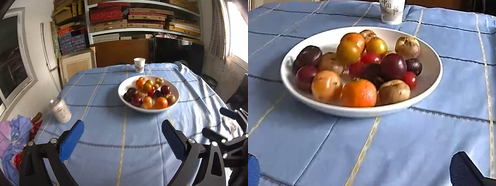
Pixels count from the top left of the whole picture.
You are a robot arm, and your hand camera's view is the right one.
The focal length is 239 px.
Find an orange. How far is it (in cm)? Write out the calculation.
Position in the image: (359, 92)
Endpoints: (340, 93), (377, 93)
Size in pixels = 377 - 340 = 37 px
Real size ≈ 4.7 cm
Depth = focal length * real size / size in pixels = 239 * 4.7 / 37 = 30.4 cm
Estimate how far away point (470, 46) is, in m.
0.482
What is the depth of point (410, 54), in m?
0.404
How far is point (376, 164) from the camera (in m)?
0.262
